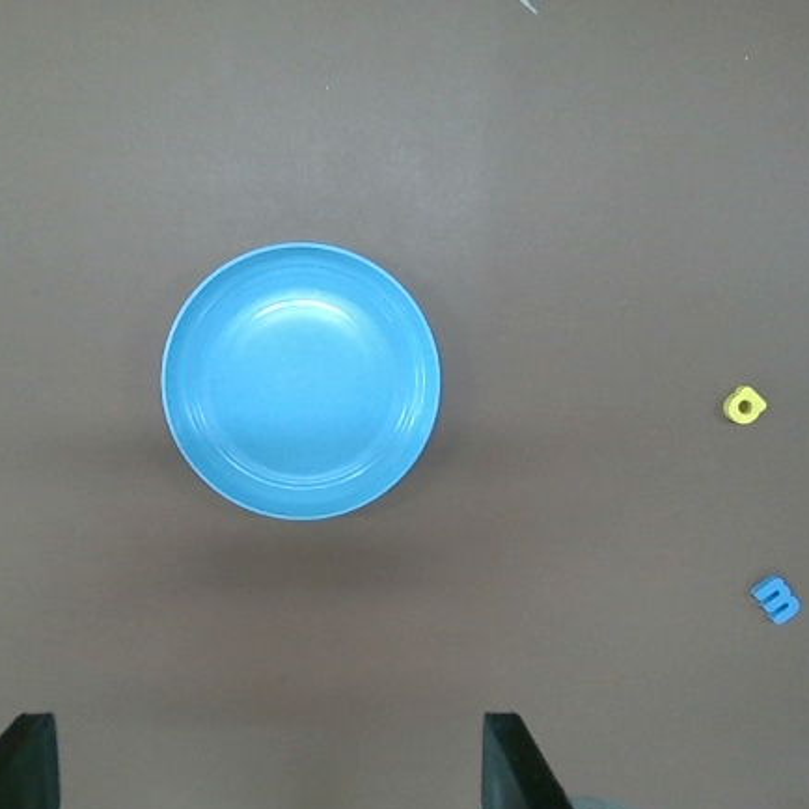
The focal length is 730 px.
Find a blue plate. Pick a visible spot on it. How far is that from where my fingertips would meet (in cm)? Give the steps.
Where the fingertips would meet: pixel (271, 728), depth ≈ 16.4 cm
Blue plate: pixel (301, 362), depth ≈ 52.7 cm
Forward = object depth - fingertip depth = 52.7 - 16.4 = 36.3 cm
Right of the fingertips ≈ -0.1 cm
Down from the fingertips ≈ -13.0 cm
Distance = sqrt(forward^2 + right^2 + down^2) = sqrt(36.3^2 + (-0.1)^2 + (-13.0)^2) = 38.6 cm
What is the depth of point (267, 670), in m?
0.587
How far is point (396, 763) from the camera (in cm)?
60.6
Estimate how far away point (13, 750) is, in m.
0.131
